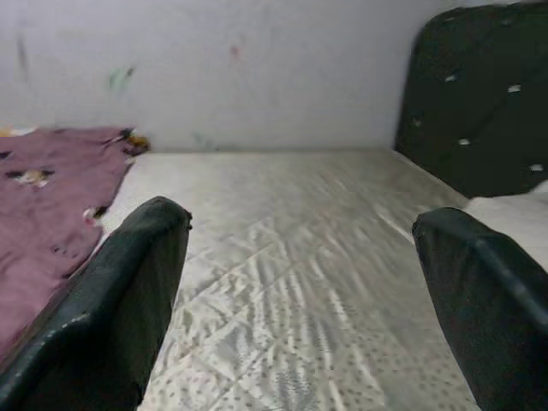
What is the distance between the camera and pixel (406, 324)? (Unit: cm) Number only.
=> 63.8
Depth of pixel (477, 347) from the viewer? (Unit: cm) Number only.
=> 7.5
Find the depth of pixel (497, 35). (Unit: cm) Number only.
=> 100.4
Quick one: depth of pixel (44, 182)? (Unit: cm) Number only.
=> 104.1
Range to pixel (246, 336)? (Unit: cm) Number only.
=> 59.4
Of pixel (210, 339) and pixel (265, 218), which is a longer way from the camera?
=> pixel (265, 218)
